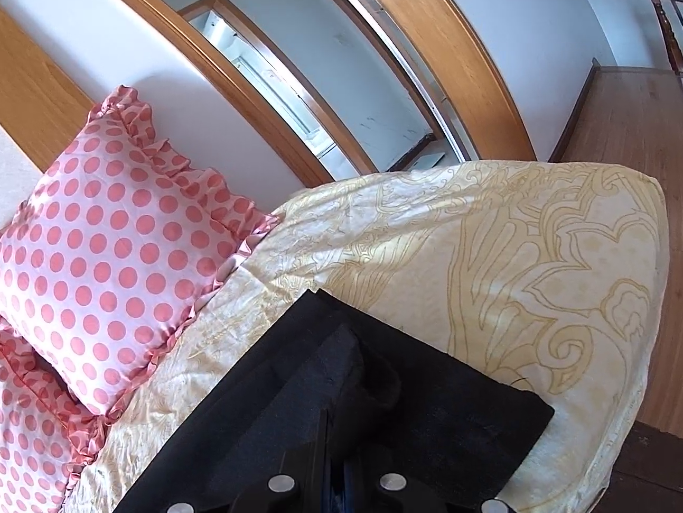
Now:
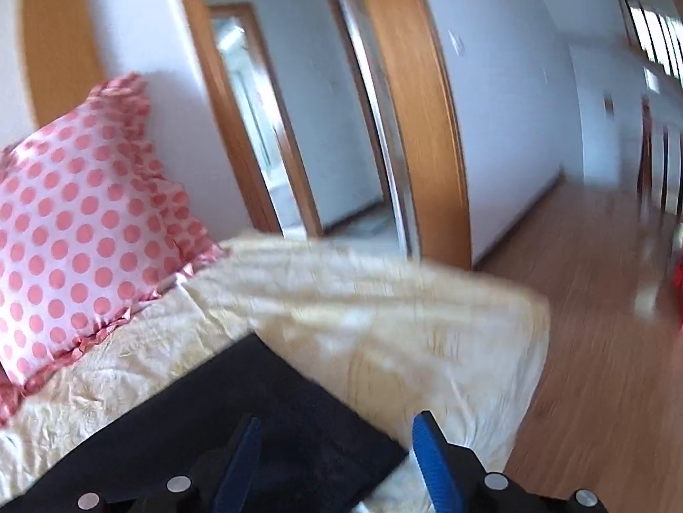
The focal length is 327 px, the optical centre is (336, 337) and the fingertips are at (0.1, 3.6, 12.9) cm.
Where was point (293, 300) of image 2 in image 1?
[361, 242]
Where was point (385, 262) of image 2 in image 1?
[454, 170]
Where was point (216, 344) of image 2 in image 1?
[281, 314]
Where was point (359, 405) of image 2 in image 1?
[473, 351]
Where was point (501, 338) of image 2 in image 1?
[625, 228]
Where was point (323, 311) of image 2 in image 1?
[398, 243]
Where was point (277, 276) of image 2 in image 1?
[337, 222]
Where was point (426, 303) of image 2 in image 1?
[520, 203]
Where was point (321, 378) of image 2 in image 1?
[416, 324]
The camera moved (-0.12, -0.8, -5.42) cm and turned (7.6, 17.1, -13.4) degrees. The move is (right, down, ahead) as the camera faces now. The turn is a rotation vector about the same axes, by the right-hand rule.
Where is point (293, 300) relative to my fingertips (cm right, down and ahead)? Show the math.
Same point in image 1: (361, 242)
Lens distortion: too large to triangulate
Depth ≈ 29.5 cm
Right of the camera = (x - centre x) · depth / focal length = (293 - 336) · 29.5 / 327 = -3.9 cm
Down from the camera = (y - centre y) · depth / focal length = (300 - 337) · 29.5 / 327 = -3.3 cm
Offset = (right, down, depth) - fingertips = (-3.9, -3.3, 29.5) - (0.1, 3.6, 12.9) = (-4.0, -6.9, 16.6) cm
Is that point where the fingertips would close? no
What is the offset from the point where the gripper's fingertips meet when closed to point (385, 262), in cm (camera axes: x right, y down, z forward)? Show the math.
Same point in image 1: (454, 170)
Lens distortion: too large to triangulate
Depth ≈ 30.6 cm
Right of the camera ≈ 4.7 cm
Down from the camera ≈ -7.2 cm
Offset = (right, down, depth) - fingertips = (4.7, -7.2, 30.6) - (0.1, 3.6, 12.9) = (4.6, -10.8, 17.7) cm
Is that point where the fingertips would close? no
